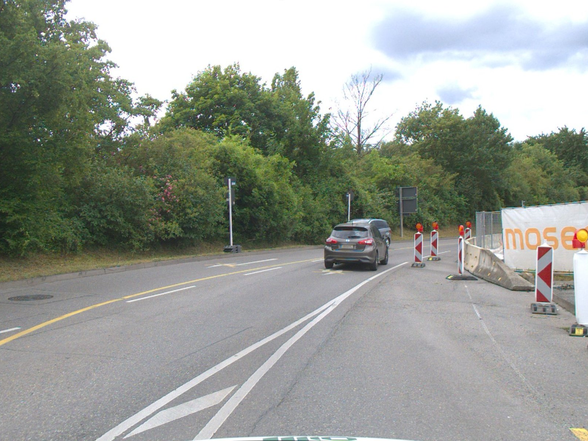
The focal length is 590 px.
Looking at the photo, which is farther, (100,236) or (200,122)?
(200,122)

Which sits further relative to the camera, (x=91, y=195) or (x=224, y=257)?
(x=224, y=257)

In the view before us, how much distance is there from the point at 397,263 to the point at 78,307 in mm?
14655

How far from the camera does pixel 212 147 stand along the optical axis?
1088 inches

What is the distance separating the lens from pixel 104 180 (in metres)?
19.5

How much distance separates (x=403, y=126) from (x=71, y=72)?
45.5 meters

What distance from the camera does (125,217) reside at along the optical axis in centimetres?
2062

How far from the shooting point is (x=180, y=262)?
67.8ft

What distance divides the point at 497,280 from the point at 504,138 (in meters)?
41.4

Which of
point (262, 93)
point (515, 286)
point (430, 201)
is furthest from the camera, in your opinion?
point (430, 201)

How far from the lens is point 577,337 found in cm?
801

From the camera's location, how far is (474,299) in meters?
12.8

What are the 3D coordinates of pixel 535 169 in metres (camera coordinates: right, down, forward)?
(29.53, -5.88, 73.45)

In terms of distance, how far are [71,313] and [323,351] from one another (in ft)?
16.6

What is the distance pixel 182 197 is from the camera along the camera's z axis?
23014 mm

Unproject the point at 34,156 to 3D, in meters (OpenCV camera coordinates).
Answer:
(-7.15, -1.68, 16.19)

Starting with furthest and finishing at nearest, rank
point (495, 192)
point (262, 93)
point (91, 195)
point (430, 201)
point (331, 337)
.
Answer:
1. point (495, 192)
2. point (430, 201)
3. point (262, 93)
4. point (91, 195)
5. point (331, 337)

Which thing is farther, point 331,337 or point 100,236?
point 100,236

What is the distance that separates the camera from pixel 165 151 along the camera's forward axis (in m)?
25.1

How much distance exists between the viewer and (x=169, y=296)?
41.3 ft

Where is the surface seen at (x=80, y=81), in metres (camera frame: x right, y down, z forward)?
(-5.53, -3.44, 15.20)

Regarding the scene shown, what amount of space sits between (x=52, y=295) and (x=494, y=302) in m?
9.15

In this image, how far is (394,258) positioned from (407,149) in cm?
3301
